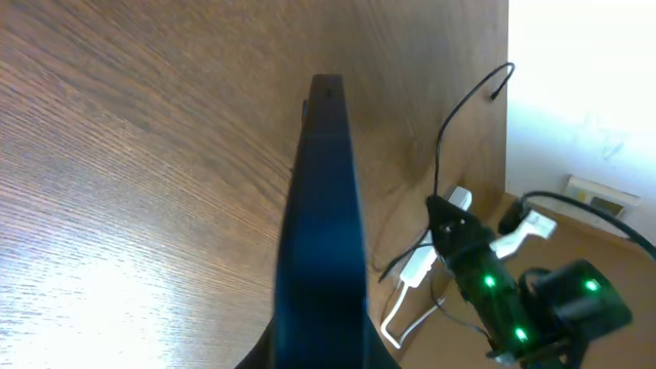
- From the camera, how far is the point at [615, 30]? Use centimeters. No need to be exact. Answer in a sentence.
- The point at [615, 30] sits 41cm from the camera.
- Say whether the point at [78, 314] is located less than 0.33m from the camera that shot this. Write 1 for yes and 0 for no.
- 1
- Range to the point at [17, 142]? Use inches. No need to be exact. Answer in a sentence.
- The point at [17, 142] is at a depth of 6in.
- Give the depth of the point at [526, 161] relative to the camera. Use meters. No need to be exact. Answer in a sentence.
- The point at [526, 161] sits 0.78m from the camera.
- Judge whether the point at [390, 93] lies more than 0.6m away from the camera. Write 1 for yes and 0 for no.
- 0
